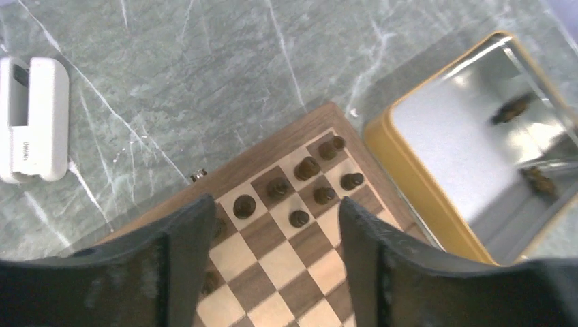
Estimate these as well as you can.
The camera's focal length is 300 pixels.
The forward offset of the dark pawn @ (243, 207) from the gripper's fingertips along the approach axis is 49 mm.
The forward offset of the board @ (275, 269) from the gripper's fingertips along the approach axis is 8 mm.
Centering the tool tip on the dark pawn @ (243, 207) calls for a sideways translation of 32 mm left.
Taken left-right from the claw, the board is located 5 mm left.
